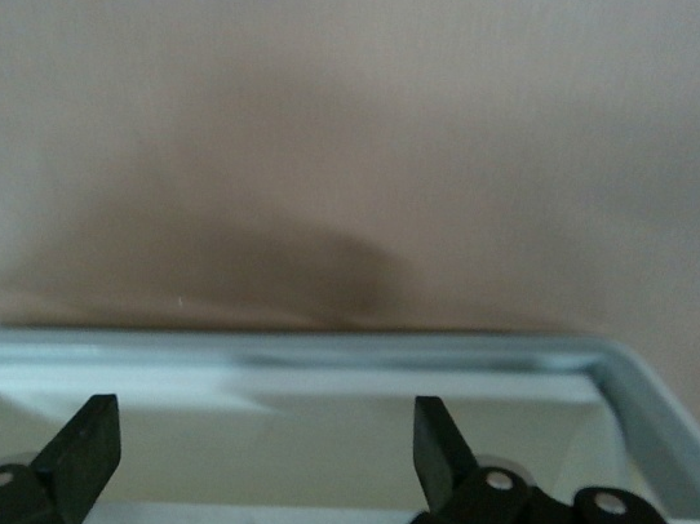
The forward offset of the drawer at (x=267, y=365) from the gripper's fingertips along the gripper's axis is 3 cm.
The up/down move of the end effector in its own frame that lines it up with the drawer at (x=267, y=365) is 1 cm up.
